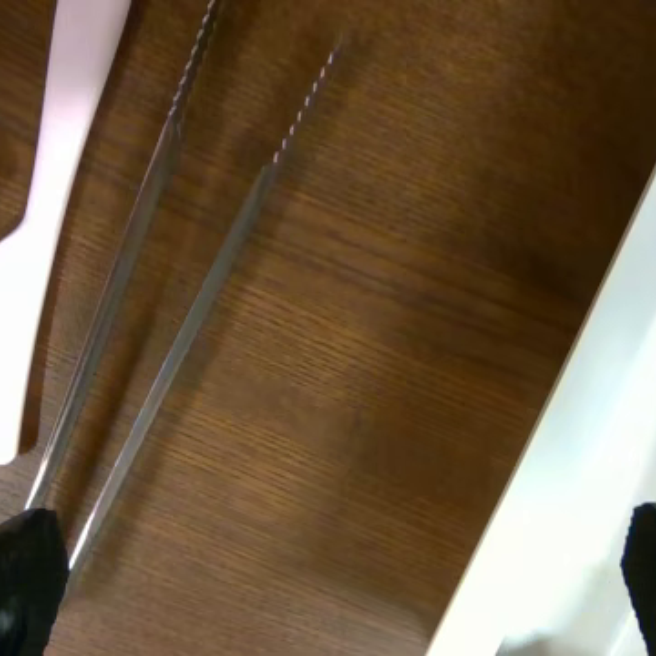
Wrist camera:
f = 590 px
jaw alignment to the white plastic knife at (86, 46): left by 3.3 inches; up by 2.8 inches
remaining end effector advance to the white plastic knife at (86, 46): 5.5 inches
